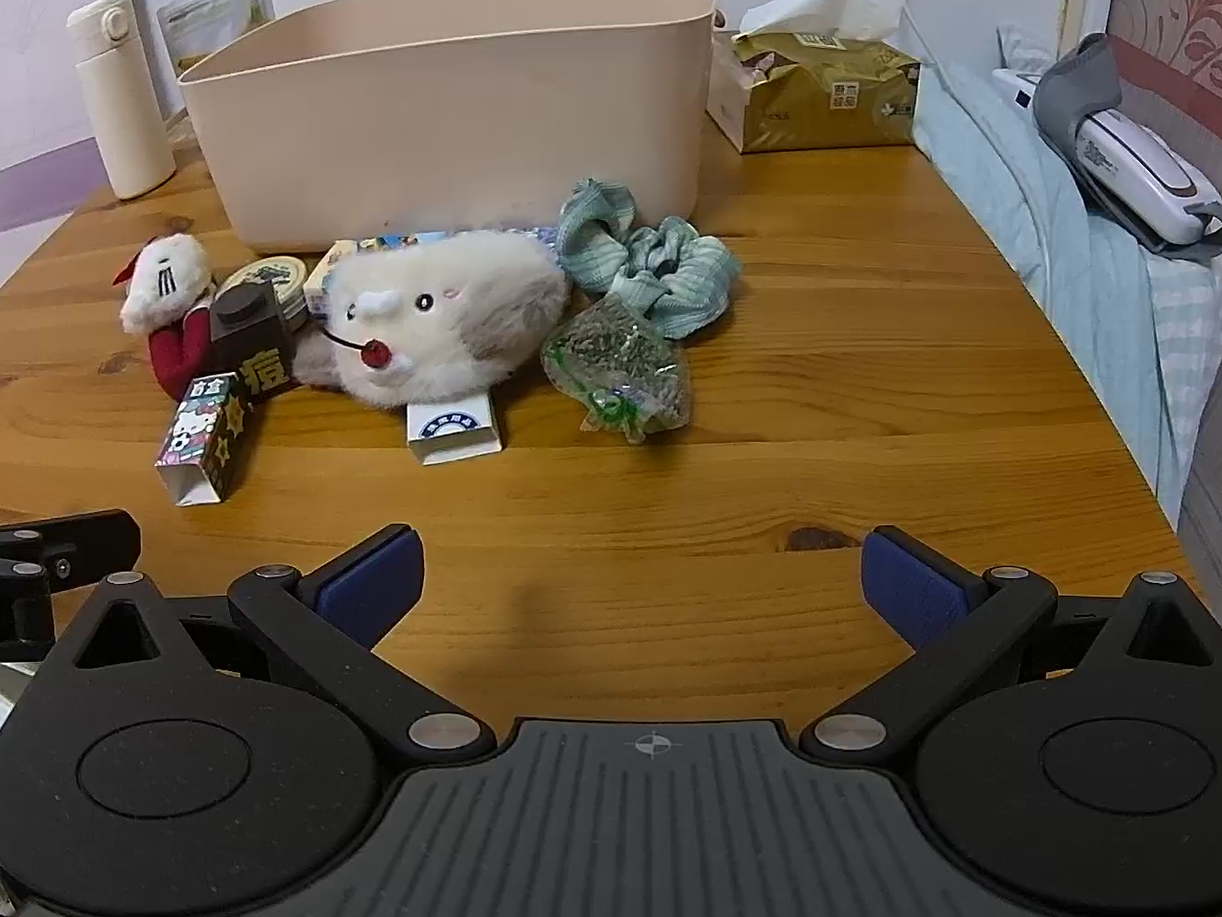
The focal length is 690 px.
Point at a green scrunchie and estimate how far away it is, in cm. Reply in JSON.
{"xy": [650, 255], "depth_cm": 31.3}
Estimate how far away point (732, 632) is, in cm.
19.3
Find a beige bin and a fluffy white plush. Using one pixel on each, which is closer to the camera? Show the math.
Beige bin: pixel (466, 112), depth ≈ 28.9 cm
Fluffy white plush: pixel (447, 319), depth ≈ 23.3 cm
Depths: 23.3 < 28.9
Answer: fluffy white plush
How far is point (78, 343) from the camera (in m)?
0.309
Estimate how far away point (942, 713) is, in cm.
6.0
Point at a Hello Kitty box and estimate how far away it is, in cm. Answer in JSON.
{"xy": [203, 435], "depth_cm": 22.2}
